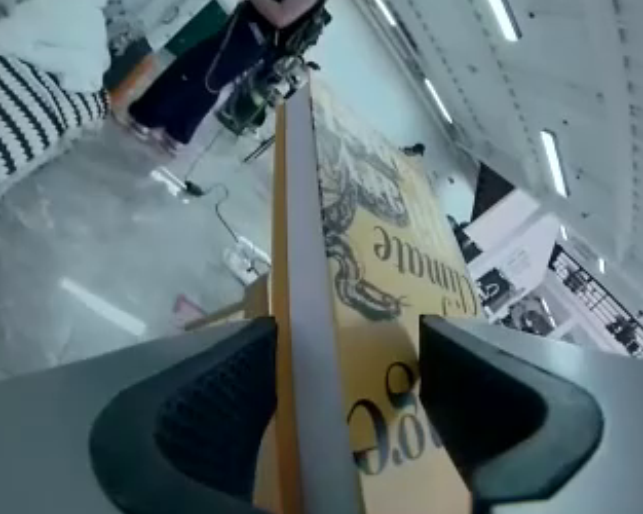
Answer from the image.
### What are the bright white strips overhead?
They are ceiling lights.

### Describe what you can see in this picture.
Your two dark gripper fingers are around a yellow printed item with upside-down lettering and a snake drawing, in a bright room with a grey floor, a person in dark trousers and strip lights on the ceiling.

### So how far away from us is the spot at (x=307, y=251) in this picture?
Around 0.3 ft.

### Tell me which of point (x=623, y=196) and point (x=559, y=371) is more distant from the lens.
Point (x=623, y=196) lies farther out.

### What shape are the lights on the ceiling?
Long and narrow, like straight bars.

